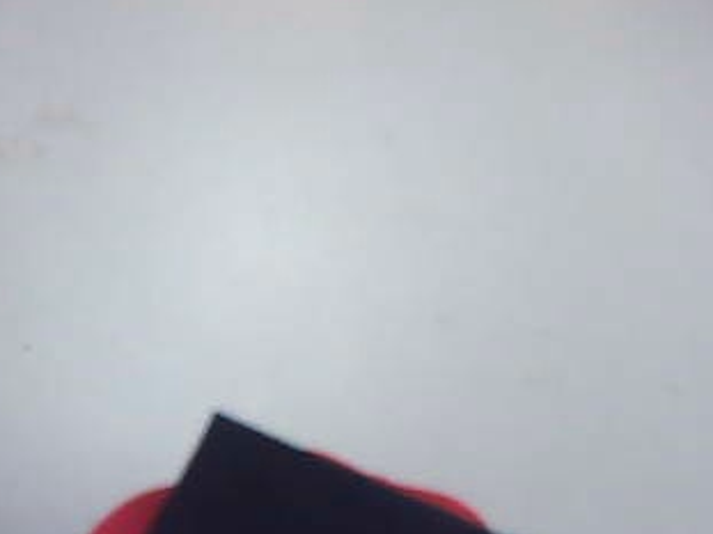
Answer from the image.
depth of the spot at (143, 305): 153 millimetres
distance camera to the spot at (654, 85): 204 millimetres
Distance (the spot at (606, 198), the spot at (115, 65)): 87 millimetres
